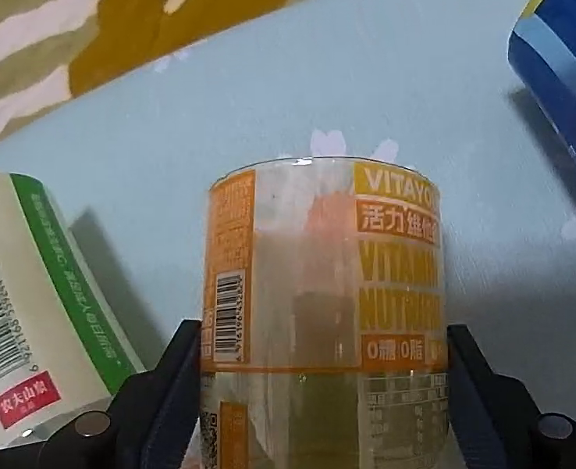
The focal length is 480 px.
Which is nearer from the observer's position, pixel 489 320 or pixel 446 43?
pixel 489 320

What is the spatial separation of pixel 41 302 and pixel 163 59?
0.389ft

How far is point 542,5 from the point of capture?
0.337 ft

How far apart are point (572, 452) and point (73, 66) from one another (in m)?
0.540

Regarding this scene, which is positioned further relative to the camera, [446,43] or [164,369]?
[446,43]

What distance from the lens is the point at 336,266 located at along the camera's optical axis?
8.9 centimetres

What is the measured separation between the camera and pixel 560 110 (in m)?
0.112

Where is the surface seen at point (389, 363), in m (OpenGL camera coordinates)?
(0.019, -0.024, -0.086)

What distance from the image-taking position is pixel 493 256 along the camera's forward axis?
137mm

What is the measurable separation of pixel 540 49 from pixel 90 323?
0.143 metres

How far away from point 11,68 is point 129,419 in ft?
1.902

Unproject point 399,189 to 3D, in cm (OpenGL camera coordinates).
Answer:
(2.3, 0.9, -9.6)

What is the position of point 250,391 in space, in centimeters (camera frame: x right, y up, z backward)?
(-0.7, -2.9, -8.7)

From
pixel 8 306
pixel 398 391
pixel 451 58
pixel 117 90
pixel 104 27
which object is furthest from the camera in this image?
pixel 104 27

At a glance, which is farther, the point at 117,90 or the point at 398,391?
the point at 117,90

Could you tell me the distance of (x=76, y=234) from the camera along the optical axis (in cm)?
17.6

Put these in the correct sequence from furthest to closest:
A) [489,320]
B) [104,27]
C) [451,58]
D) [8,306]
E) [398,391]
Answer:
1. [104,27]
2. [451,58]
3. [489,320]
4. [8,306]
5. [398,391]

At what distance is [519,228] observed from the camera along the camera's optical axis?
0.450 ft

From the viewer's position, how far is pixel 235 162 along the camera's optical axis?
167 mm

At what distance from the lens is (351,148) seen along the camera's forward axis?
0.158 metres

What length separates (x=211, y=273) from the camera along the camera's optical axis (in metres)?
0.101

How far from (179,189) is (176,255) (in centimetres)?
2.4

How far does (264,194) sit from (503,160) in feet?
0.295
